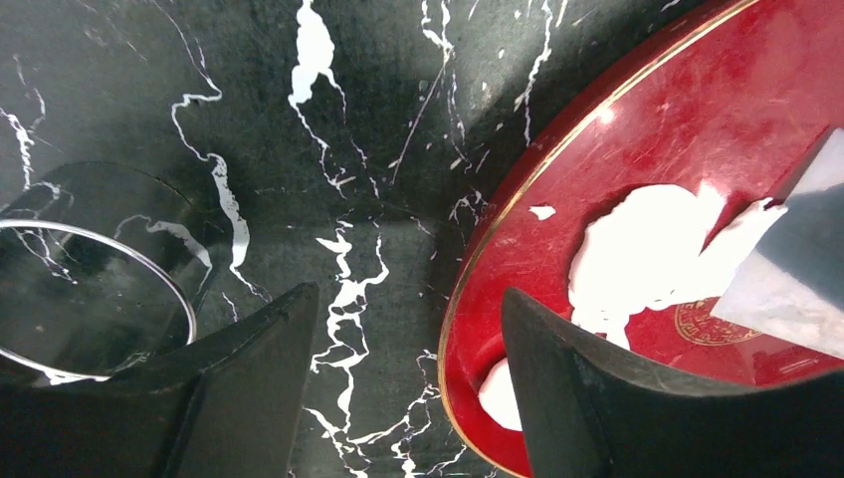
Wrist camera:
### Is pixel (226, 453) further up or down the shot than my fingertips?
Down

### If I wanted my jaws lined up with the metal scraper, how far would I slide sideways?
Right 15.0 centimeters

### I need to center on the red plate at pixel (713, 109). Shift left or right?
Right

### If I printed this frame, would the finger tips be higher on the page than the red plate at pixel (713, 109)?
No

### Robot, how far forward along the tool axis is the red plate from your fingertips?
4.3 centimeters

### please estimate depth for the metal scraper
16.6 centimeters

